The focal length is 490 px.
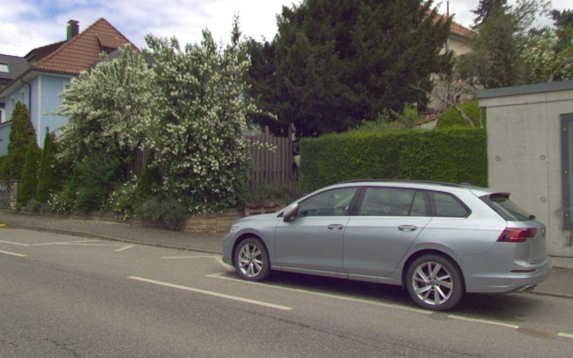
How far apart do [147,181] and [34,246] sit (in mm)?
4149

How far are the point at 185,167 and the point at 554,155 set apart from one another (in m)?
8.18

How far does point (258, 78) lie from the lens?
57.8 feet

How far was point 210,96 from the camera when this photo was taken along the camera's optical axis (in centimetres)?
1299

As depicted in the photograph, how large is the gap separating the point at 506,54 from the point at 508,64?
556 mm

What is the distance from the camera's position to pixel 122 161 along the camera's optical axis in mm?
16397

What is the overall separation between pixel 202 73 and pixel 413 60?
6334 millimetres

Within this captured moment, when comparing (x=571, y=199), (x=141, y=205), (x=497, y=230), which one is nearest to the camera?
(x=497, y=230)

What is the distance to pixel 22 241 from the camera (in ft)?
39.7

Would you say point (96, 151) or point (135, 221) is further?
point (96, 151)

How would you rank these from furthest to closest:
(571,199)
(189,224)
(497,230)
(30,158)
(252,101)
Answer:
(30,158), (252,101), (189,224), (571,199), (497,230)

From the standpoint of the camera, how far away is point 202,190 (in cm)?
1297

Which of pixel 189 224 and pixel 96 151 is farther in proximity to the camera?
pixel 96 151

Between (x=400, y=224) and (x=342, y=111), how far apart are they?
10.2 m

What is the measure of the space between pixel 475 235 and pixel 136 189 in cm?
1139

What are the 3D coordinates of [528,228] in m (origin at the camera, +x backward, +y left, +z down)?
(-5.33, -2.59, 0.51)

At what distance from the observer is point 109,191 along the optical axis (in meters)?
15.7

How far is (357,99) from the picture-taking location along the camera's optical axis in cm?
1500

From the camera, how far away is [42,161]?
17.8m

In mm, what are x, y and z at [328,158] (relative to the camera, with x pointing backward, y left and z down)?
(-10539, -907, -424)

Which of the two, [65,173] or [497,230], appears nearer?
[497,230]

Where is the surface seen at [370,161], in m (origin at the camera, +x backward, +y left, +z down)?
(-9.97, -1.70, -0.36)

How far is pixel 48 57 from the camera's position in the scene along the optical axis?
108ft
